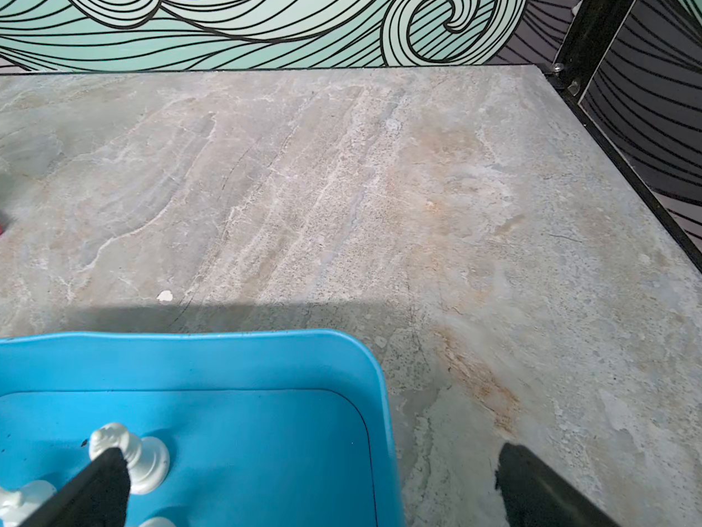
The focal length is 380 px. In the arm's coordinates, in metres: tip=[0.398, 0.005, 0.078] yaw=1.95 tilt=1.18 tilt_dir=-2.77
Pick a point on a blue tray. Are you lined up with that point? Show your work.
Blue tray: at (109, 356)
Where the gripper would land if it went straight down: (305, 515)
Error right in the image ≈ -0.074 m
Error up in the image ≈ 0.041 m
Image right, in the arm's axes = (cos(yaw), sin(yaw)) = (cos(1.95), sin(1.95)) = (-0.370, 0.929)
Image up, in the arm's axes = (-sin(yaw), cos(yaw)) = (-0.929, -0.370)
Move = error right × image right + error up × image up = -0.074 × (-0.370, 0.929) + 0.041 × (-0.929, -0.370) = (-0.011, -0.084) m
New position = tip + move = (0.398, 0.005) + (-0.011, -0.084) = (0.387, -0.079) m
Distance to move = √((-0.011)² + (-0.084)²) = 0.085 m
Lined up (within 0.02 m)? 0.085 ≥ 0.02, so no
